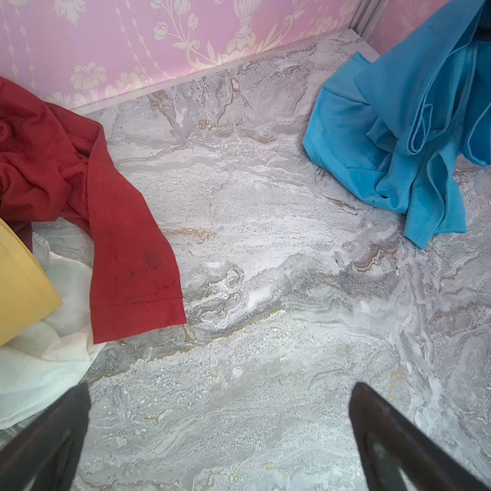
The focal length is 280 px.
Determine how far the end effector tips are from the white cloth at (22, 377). about 24.1 cm
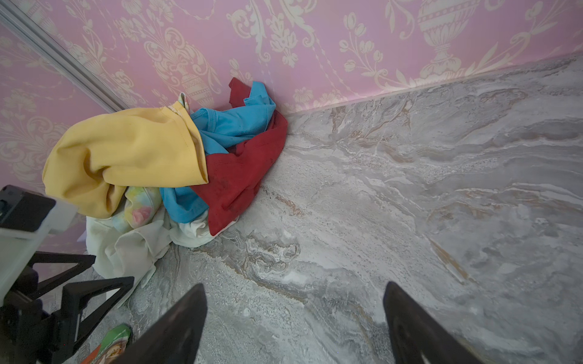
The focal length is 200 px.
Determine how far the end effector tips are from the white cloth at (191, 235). about 35.3 cm
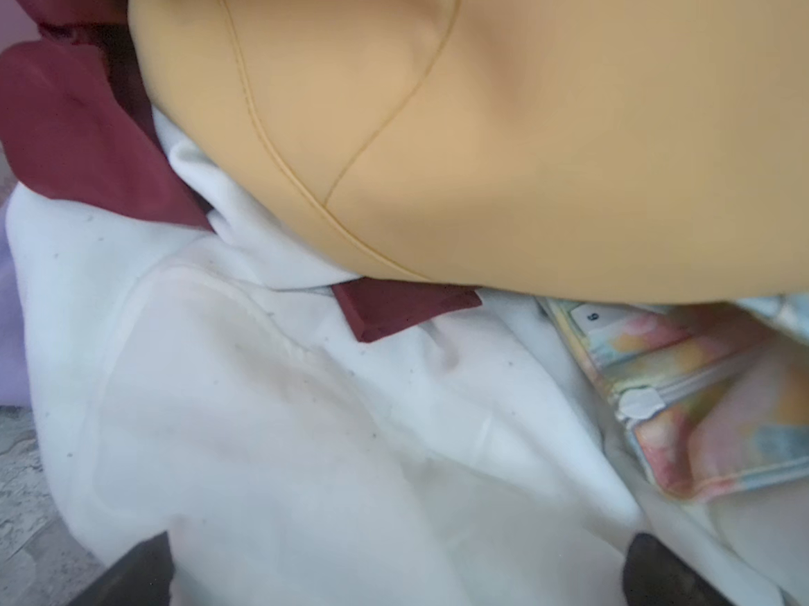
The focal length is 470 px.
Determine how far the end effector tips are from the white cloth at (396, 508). about 1.2 cm
